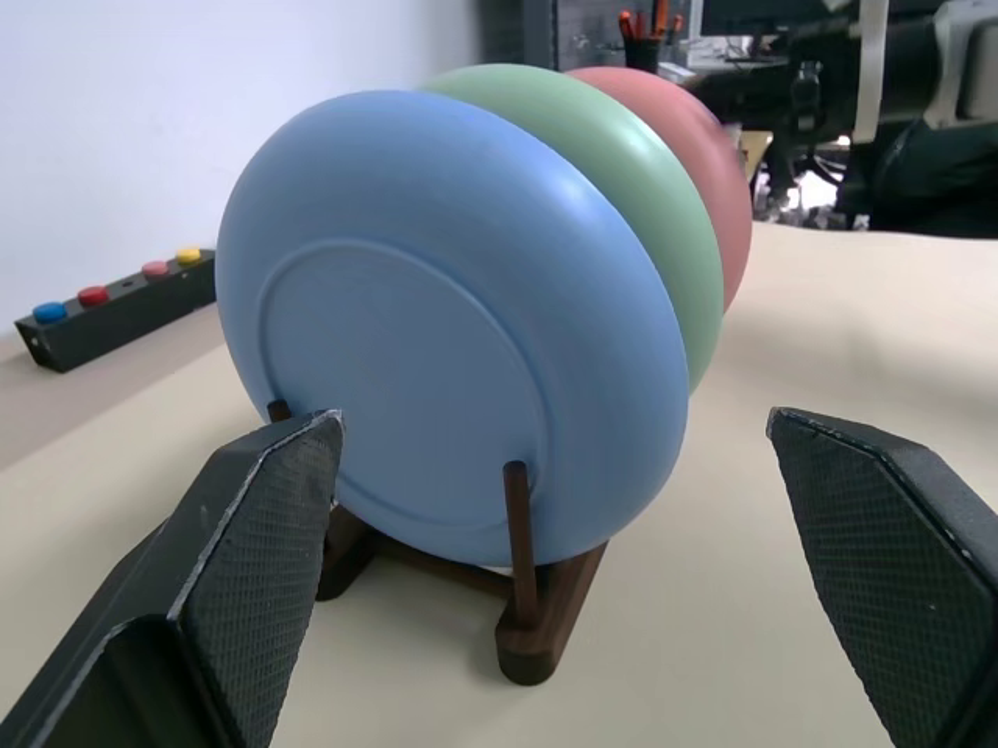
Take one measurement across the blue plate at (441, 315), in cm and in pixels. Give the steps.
Real size ≈ 17.3 cm
Opposite edges: (277, 132), (627, 523)
Size in the image = √((627 - 277)² + (523 - 132)²) = 525 px
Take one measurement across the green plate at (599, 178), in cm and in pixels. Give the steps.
Real size ≈ 12.9 cm
Opposite edges: (498, 64), (721, 315)
Size in the image = √((721 - 498)² + (315 - 64)²) = 336 px
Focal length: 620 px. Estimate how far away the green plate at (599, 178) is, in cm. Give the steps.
Distance from the camera = focal length · real size / size in the image = 620 · 12.9 / 336 = 23.8 cm
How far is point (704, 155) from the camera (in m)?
0.280
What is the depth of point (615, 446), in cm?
18.9
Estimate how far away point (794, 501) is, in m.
0.095
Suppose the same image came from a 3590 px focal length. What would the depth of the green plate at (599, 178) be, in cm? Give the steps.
Distance from the camera = focal length · real size / size in the image = 3590 · 12.9 / 336 = 137.8 cm
